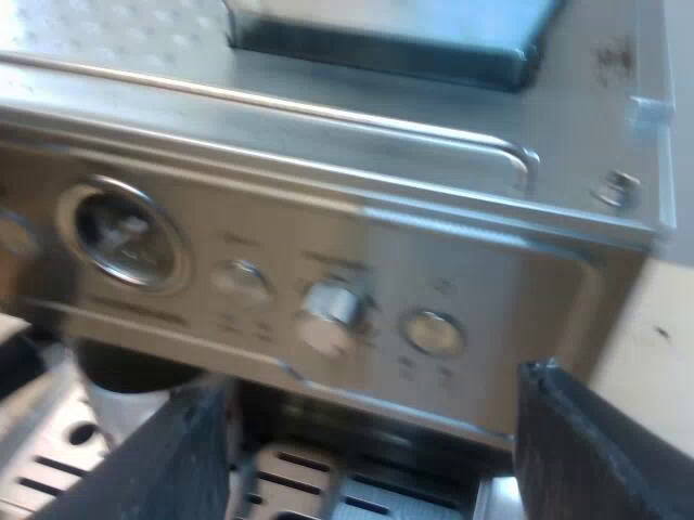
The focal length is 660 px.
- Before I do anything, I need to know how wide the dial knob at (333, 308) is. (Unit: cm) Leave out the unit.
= 1.9
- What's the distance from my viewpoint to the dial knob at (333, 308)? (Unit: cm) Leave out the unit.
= 20.5
